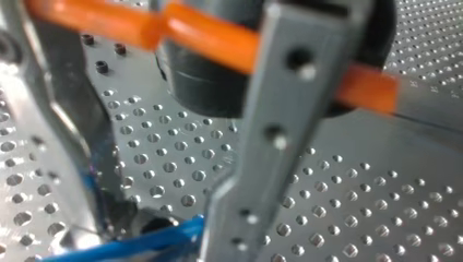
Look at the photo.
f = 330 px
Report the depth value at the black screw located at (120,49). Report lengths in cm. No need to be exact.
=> approximately 29 cm
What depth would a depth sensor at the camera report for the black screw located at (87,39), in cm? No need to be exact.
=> approximately 29 cm
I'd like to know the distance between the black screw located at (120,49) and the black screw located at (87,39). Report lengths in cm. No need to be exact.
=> approximately 3 cm
